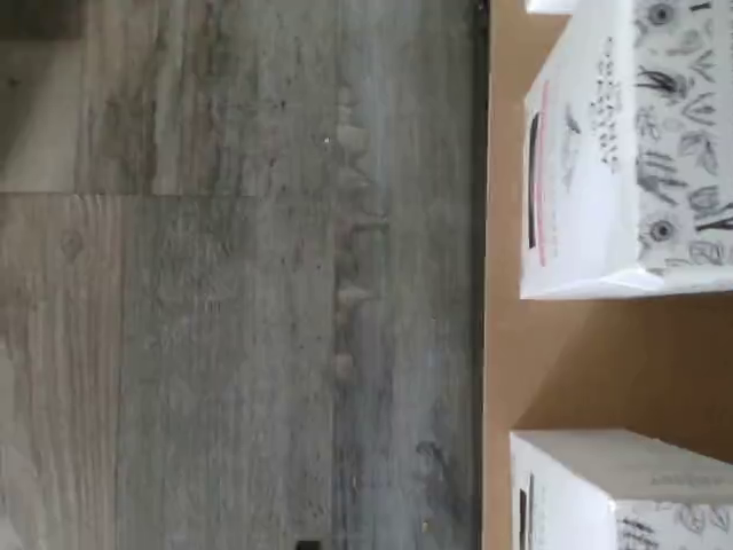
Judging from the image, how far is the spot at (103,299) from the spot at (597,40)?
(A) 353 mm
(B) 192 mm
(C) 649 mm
(A) 353 mm

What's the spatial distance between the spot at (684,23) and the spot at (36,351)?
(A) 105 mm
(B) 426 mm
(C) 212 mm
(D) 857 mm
(B) 426 mm

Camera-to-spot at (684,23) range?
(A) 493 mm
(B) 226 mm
(B) 226 mm

